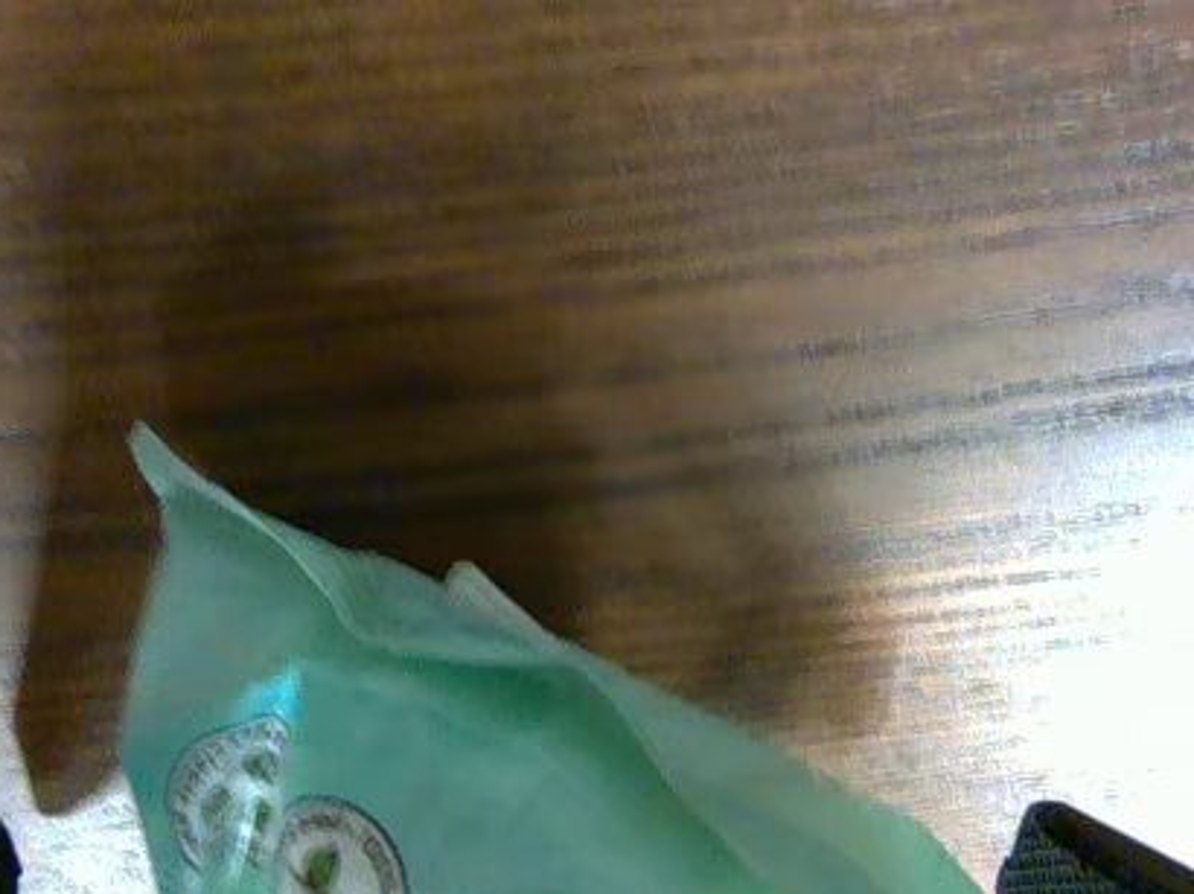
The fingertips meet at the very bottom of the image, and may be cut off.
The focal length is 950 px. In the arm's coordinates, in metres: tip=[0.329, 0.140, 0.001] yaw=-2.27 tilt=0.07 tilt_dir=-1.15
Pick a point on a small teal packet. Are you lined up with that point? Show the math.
Small teal packet: pixel (493, 857)
Where the gripper would land: (531, 782)
Gap right in the image ≈ -0.004 m
Gap up in the image ≈ 0.019 m (measured parallel to the ground, though from here the point appears below the landing spot)
Image right, in the arm's axes = (cos(yaw), sin(yaw)) = (cos(-2.27), sin(-2.27)) = (-0.644, -0.765)
Image up, in the arm's axes = (-sin(yaw), cos(yaw)) = (0.765, -0.644)
Move = gap right × image right + gap up × image up = -0.004 × (-0.644, -0.765) + 0.019 × (0.765, -0.644) = (0.017, -0.009) m
Goal = tip + move = (0.329, 0.140) + (0.017, -0.009) = (0.346, 0.131) m
Length of the move = √(0.017² + (-0.009)²) = 0.019 m
Lined up (within 0.02 m)? 0.019 < 0.02, so yes
